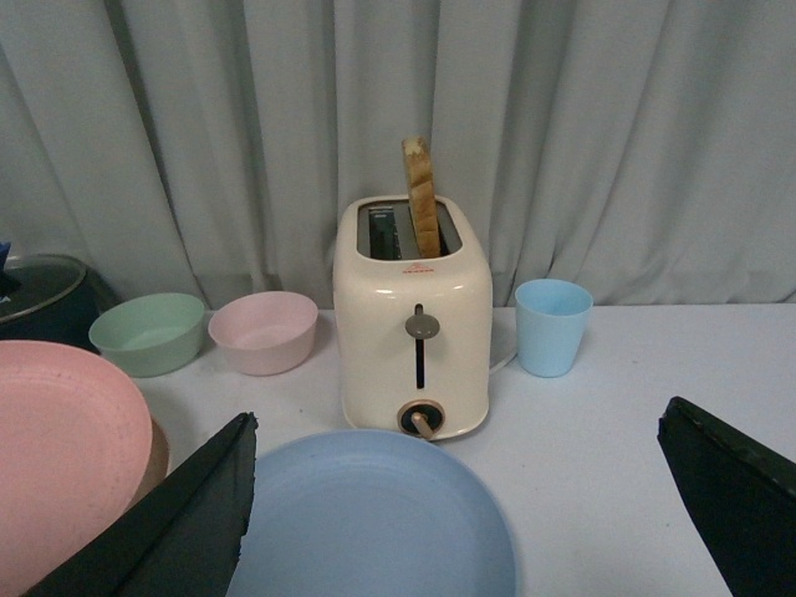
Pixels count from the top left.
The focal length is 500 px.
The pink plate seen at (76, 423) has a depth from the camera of 39.8 cm.
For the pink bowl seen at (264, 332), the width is 11.1 cm.
